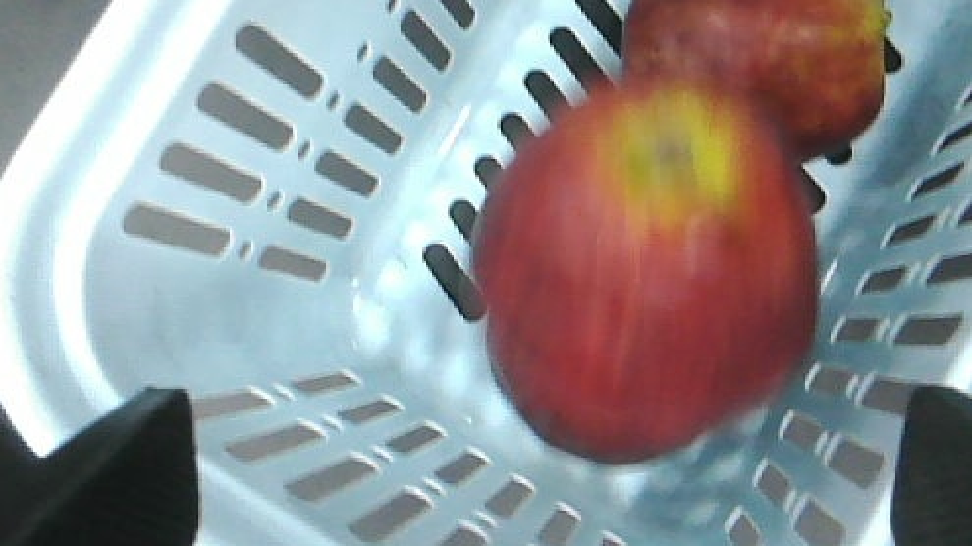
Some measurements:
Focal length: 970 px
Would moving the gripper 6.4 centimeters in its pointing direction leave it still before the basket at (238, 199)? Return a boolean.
true

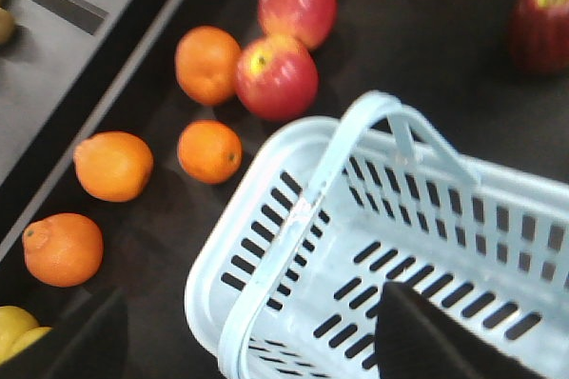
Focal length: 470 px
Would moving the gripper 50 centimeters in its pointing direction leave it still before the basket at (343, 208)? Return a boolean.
false

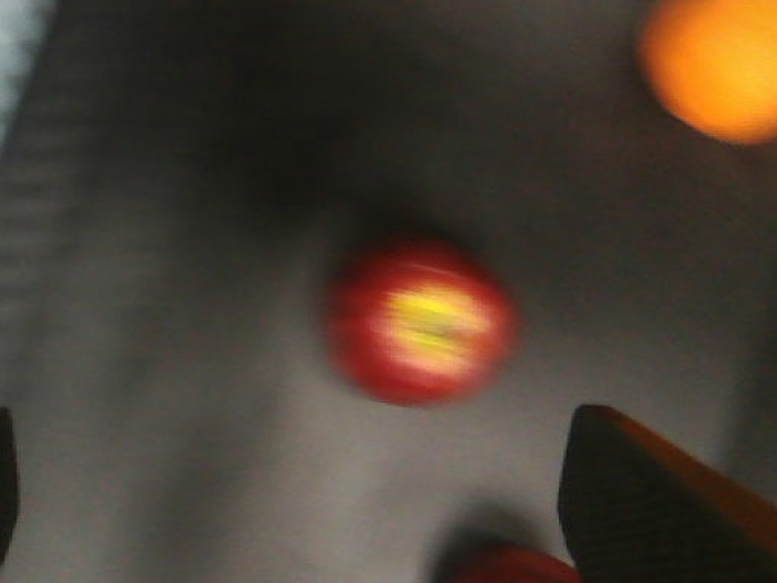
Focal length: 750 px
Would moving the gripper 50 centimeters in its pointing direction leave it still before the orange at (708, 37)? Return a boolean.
false

